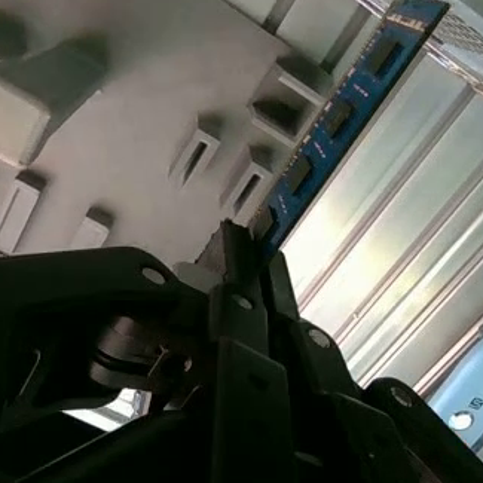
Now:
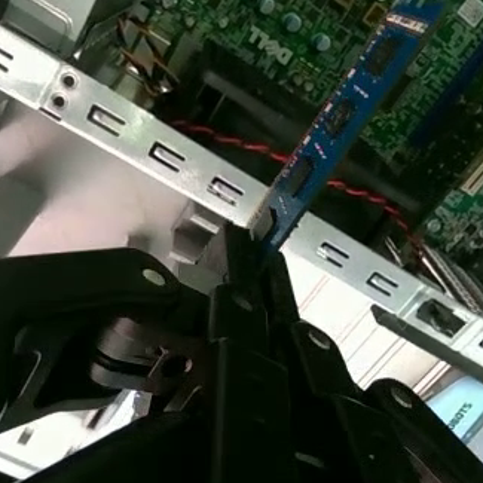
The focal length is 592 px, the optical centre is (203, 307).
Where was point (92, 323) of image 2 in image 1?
on the gripper
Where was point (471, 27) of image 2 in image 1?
out of view
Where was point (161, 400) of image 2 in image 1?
on the gripper
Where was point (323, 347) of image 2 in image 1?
on the gripper
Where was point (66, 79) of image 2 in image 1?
out of view
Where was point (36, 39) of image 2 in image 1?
out of view
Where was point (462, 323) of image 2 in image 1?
out of view
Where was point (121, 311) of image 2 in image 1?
on the gripper
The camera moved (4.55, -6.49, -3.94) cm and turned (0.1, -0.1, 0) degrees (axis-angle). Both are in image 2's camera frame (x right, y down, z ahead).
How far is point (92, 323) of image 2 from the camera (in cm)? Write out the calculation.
In image 1: it moves with the camera, so can't triangulate
Estimated depth: about 10.5 cm
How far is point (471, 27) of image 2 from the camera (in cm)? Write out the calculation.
In image 1: out of view, so can't triangulate
Estimated depth: about 30.8 cm
